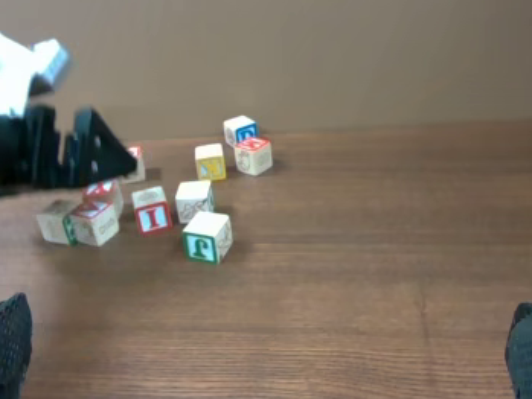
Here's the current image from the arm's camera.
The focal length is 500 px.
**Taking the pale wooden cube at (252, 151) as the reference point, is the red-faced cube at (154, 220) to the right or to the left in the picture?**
Left

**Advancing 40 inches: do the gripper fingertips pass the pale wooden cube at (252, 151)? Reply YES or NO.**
YES

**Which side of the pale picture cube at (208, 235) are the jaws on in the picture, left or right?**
Right

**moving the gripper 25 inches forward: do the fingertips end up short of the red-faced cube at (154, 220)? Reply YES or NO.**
NO

